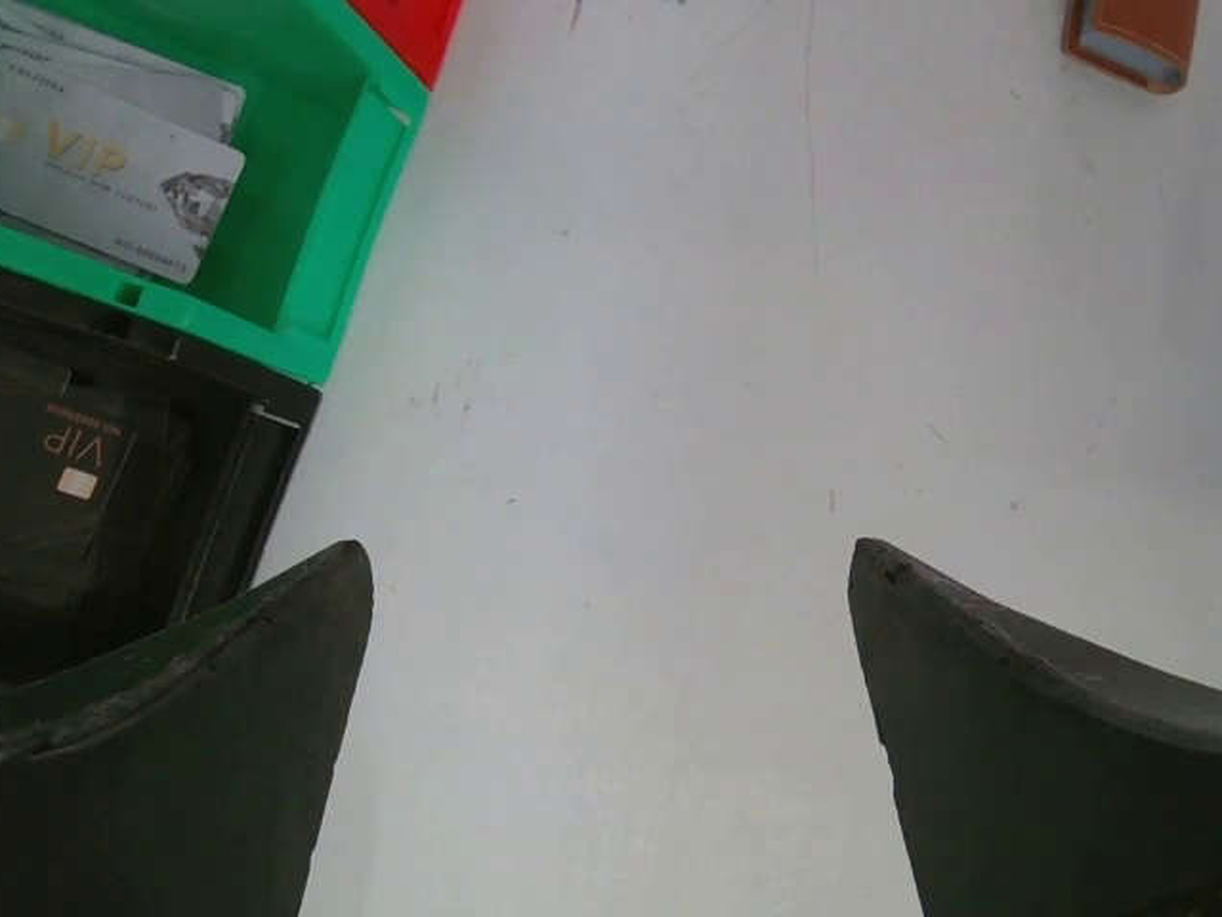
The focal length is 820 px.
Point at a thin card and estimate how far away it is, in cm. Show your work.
Position in the image: (69, 157)
Edges: (64, 233), (121, 100)
Span in pixels = sqrt((121 - 64)^2 + (233 - 100)^2) = 145 px
Actual span: about 5.3 cm
Distance from the camera = focal length * actual span / span in pixels = 820 * 5.3 / 145 = 30.0 cm
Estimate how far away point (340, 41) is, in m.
0.27
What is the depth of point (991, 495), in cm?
41.5
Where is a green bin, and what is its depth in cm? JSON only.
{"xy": [335, 106], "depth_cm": 29.8}
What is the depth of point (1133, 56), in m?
0.42
